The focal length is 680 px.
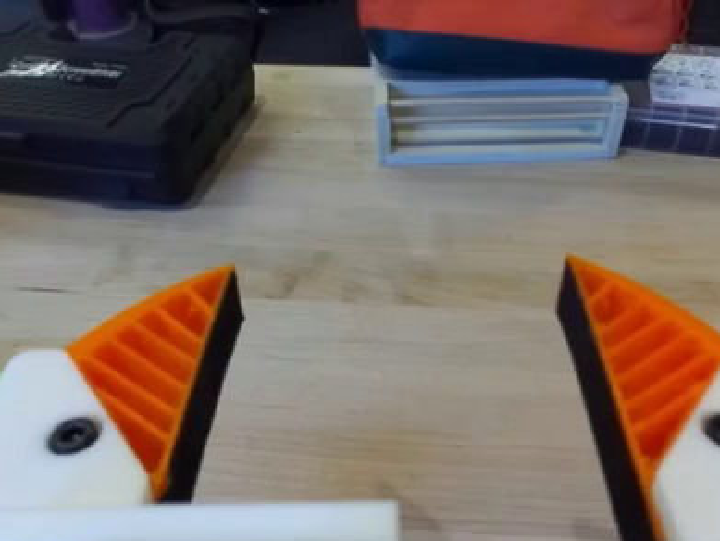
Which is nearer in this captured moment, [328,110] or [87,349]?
[87,349]

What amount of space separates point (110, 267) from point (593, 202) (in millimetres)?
325

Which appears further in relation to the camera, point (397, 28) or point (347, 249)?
point (397, 28)

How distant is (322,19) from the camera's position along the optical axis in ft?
5.035

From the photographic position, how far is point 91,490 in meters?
0.109

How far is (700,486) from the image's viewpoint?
10.5 cm

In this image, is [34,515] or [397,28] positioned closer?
[34,515]

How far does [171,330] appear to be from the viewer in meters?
0.159

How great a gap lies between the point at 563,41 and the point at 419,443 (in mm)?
304

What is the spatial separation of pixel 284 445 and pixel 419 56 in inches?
11.69

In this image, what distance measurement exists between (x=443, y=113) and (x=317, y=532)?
0.431 metres

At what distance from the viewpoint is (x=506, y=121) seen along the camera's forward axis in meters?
0.494

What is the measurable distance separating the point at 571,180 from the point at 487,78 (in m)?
0.097

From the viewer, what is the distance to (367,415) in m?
0.344

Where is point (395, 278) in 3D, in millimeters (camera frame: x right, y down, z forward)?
(22, 5, 417)

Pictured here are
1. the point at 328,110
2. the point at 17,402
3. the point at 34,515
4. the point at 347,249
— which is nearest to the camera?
the point at 34,515

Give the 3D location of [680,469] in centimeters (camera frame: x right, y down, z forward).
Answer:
(5.2, 3.2, 10.8)

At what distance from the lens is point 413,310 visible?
0.397m

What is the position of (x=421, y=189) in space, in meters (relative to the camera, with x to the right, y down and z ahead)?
(0.044, -0.058, 0.484)

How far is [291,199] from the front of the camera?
482 mm

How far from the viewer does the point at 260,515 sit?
0.096 metres

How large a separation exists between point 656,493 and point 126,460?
8.6 cm

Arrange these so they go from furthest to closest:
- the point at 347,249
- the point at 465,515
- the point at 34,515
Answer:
the point at 347,249
the point at 465,515
the point at 34,515
